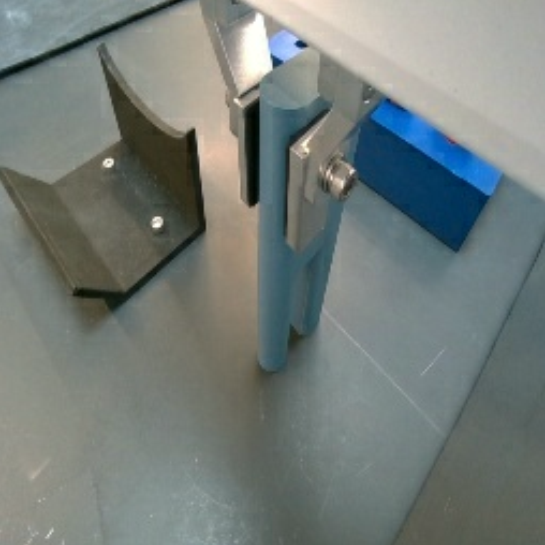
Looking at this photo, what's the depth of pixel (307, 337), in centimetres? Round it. 24
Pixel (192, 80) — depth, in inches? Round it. 15
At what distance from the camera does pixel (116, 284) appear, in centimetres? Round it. 24
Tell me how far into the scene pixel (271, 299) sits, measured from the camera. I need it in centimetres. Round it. 18
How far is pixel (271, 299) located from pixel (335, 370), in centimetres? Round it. 8
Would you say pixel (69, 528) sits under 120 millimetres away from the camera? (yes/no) No.
